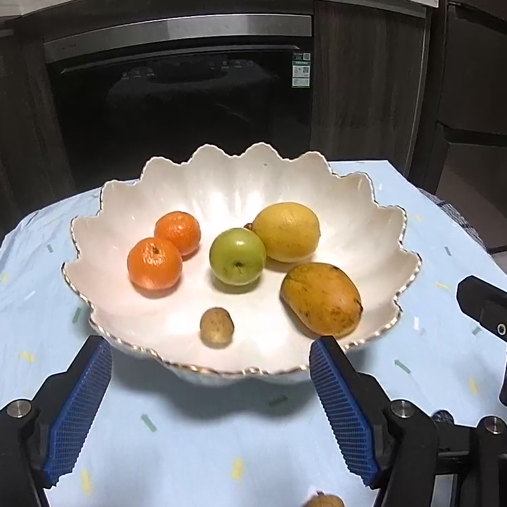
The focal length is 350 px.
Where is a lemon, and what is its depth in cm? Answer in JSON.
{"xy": [286, 231], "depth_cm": 28.5}
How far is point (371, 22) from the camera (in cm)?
60.6
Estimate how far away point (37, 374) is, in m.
0.236
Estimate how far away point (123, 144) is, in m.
0.760
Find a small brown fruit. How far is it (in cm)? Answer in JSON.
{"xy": [216, 326], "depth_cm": 24.0}
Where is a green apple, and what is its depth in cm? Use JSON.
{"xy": [237, 256], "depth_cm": 27.5}
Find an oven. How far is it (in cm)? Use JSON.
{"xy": [181, 107], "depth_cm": 72.0}
